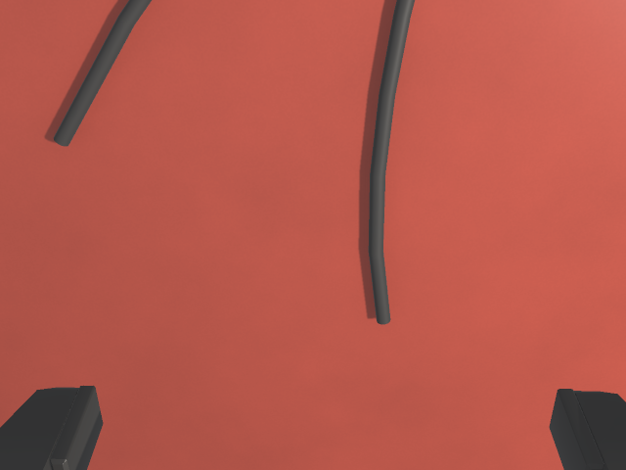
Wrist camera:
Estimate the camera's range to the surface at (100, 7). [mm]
Roughly 235 millimetres.
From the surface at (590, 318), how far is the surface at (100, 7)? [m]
Roughly 0.217 metres in a straight line.
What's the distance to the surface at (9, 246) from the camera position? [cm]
Roughly 28.2 centimetres.
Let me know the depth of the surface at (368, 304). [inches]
About 11.5 inches from the camera.
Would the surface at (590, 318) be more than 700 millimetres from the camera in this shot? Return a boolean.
False
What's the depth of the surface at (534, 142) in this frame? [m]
Maybe 0.256 metres.
